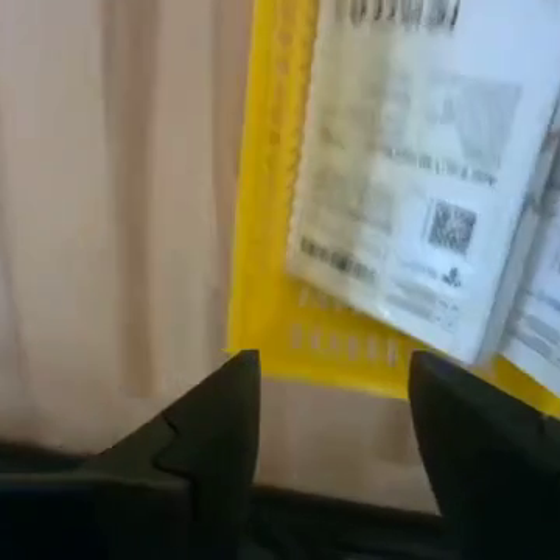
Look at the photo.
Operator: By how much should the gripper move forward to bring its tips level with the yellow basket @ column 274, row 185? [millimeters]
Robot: Around 74 millimeters to go.
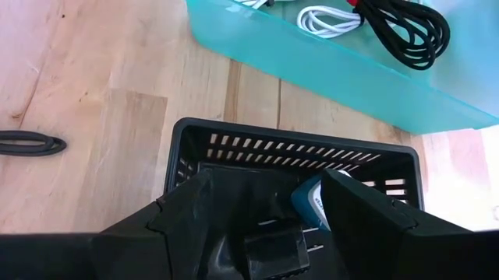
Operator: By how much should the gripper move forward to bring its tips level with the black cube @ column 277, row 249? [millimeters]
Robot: Around 22 millimeters to go.
